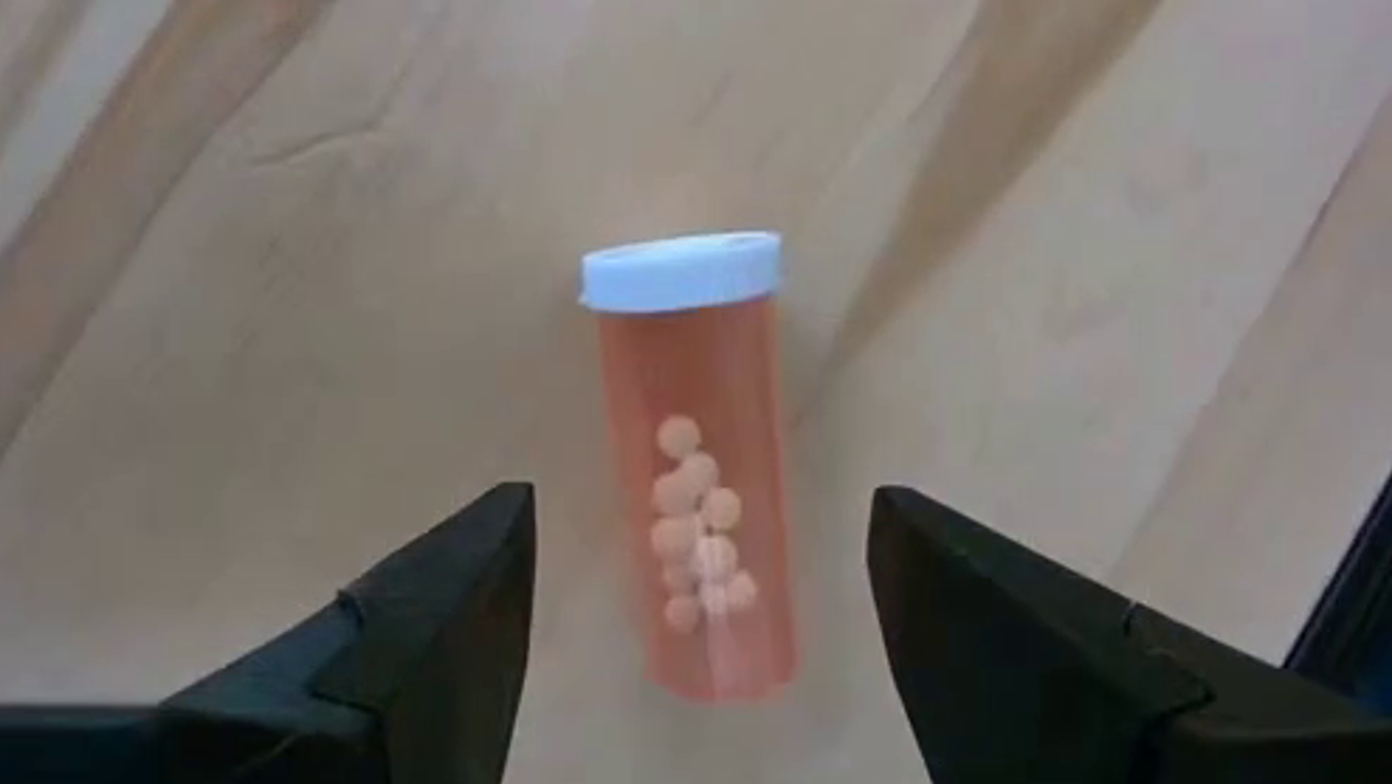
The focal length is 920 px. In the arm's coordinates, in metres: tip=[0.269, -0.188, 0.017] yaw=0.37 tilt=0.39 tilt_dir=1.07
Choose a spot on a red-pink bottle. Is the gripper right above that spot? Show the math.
Red-pink bottle: at (697, 511)
Going straight down, the gripper lands at: (683, 504)
Offset right in the image ≈ 0.002 m
Offset up in the image ≈ -0.001 m
Image right, in the arm's axes = (cos(yaw), sin(yaw)) = (cos(0.37), sin(0.37)) = (0.932, 0.362)
Image up, in the arm's axes = (-sin(yaw), cos(yaw)) = (-0.362, 0.932)
Move = offset right · image right + offset up · image up = 0.002 · (0.932, 0.362) + (-0.001) · (-0.362, 0.932) = (0.002, 0.000) m
Goal = tip + move = (0.269, -0.188) + (0.002, 0.000) = (0.271, -0.188) m
Distance to move = √(0.002² + 0.000²) = 0.002 m
Lined up (within 0.02 m)? 0.002 < 0.02, so yes
